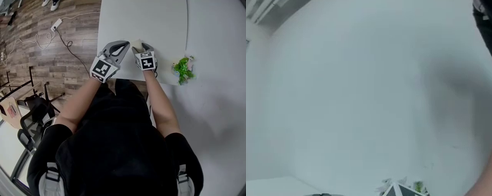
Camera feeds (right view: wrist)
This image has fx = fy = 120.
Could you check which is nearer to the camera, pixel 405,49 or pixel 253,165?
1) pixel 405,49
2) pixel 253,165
1)
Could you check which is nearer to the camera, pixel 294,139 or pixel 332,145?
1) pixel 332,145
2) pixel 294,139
1)
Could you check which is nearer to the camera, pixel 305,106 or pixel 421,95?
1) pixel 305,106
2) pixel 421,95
2)
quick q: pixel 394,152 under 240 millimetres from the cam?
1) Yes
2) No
2)
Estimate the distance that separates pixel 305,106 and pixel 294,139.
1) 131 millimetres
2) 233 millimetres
2)
